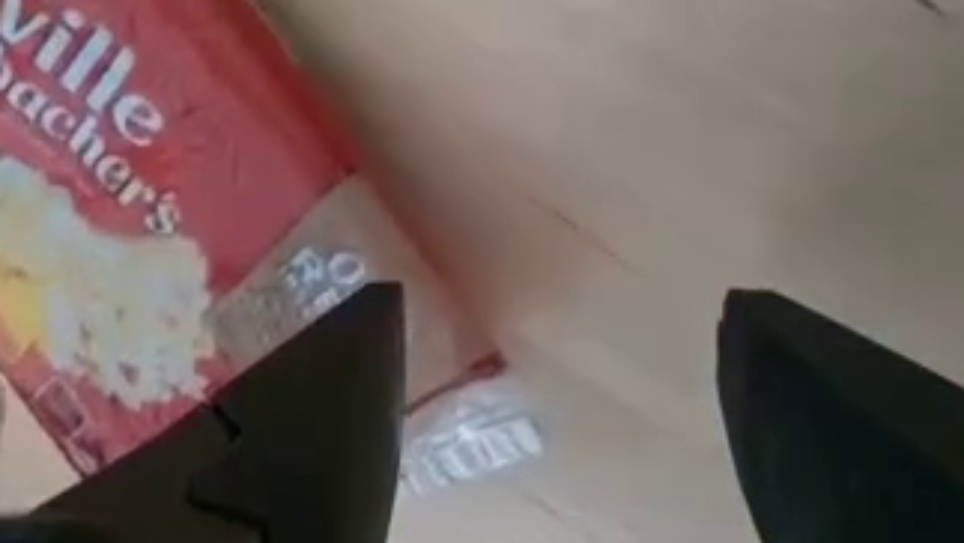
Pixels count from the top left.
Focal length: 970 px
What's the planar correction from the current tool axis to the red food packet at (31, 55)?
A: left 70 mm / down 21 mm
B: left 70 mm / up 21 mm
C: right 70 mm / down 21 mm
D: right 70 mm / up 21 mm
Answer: B: left 70 mm / up 21 mm
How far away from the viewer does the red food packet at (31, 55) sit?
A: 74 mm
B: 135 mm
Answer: B: 135 mm
